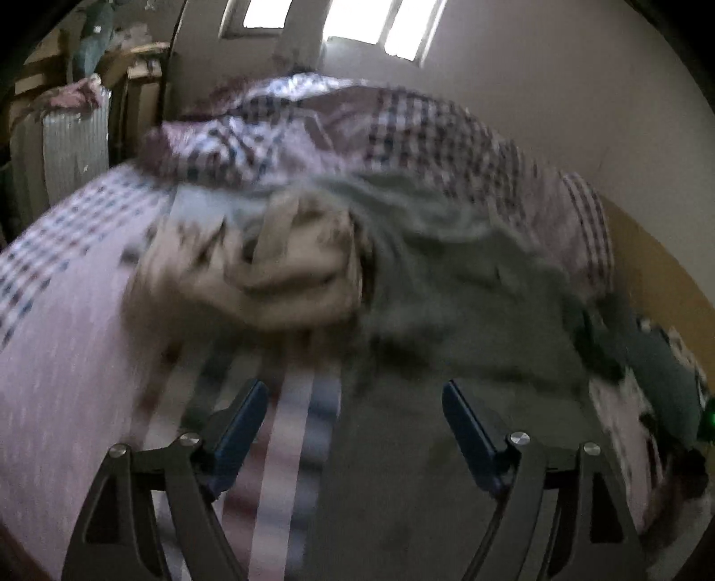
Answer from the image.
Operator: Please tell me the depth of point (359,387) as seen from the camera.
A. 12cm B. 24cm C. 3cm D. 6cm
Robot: B
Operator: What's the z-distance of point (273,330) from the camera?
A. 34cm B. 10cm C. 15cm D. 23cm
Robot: D
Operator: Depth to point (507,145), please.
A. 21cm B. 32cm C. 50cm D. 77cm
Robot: D
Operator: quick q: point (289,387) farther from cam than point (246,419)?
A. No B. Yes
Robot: B
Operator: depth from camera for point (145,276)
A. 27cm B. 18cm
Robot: B
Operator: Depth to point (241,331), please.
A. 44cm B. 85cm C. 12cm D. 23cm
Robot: D
